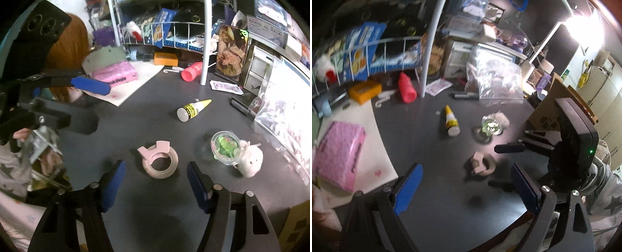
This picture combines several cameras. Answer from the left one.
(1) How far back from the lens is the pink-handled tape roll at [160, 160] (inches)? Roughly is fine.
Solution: 6
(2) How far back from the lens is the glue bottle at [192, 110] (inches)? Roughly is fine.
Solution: 7
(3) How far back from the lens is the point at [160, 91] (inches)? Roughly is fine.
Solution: 10
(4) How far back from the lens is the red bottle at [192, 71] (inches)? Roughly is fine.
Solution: 9
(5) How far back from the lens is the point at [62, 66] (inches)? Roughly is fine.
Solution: 7
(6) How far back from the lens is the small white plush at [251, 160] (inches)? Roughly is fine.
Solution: 4
